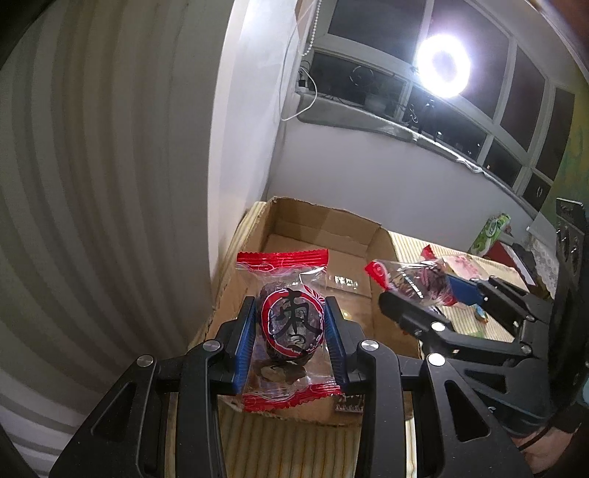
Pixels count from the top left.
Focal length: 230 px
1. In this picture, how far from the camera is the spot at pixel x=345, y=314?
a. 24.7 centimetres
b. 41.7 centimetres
a
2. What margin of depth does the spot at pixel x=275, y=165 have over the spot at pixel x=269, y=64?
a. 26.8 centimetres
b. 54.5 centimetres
b
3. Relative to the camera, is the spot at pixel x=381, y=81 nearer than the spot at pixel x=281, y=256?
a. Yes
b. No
b
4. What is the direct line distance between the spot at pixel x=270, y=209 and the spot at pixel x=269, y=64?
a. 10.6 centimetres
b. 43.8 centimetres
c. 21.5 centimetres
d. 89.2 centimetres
c
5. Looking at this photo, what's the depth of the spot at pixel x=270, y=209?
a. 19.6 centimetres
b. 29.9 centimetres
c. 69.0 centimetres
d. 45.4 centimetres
b
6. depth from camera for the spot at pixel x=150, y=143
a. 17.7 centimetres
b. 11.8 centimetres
b
